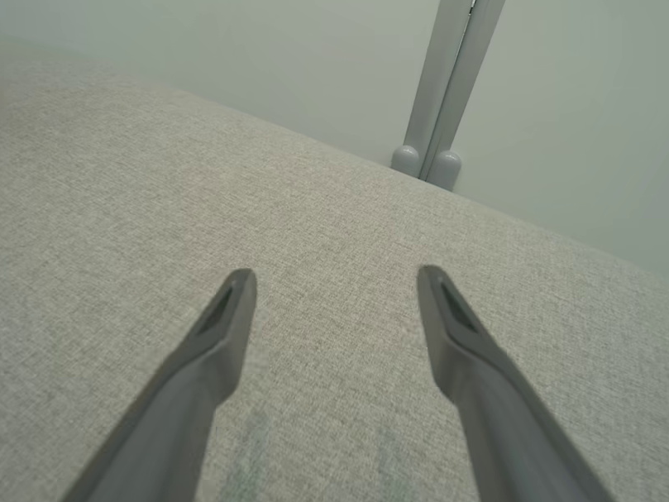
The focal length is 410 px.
The grey post seen at <455, 74> and pixel <610, 187> are twenty-five centimetres apart.
The grey post seen at <455, 74> is at a depth of fifty-two centimetres.
Going straight from pixel <337, 472> to pixel <373, 77> covers fifty-two centimetres.
The range from the camera to pixel <39, 416> is fourteen centimetres.
From where the picture was taken, pixel <373, 77> is about fifty-five centimetres away.
In this image, the depth of pixel <610, 187> is roughly fifty-three centimetres.
From the viewpoint of this photo, pixel <281, 475> is thirteen centimetres away.
The distance from the camera to pixel <337, 472> comes out to fourteen centimetres.
